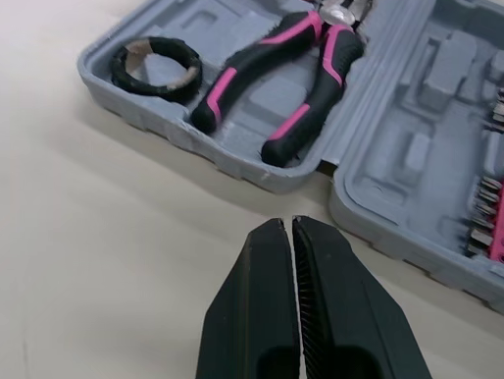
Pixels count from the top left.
(1) Estimate how far from the lens the tape roll is.
(A) 356 mm
(B) 101 mm
(C) 54 mm
(D) 189 mm
Solution: D
(2) Jaw opening for the tape roll?
(A) 24 mm
(B) 43 mm
Solution: B
(3) Checking: how far is the pliers at (333,25) from my camera right now?
(A) 150 mm
(B) 214 mm
(C) 105 mm
(D) 73 mm
Solution: B
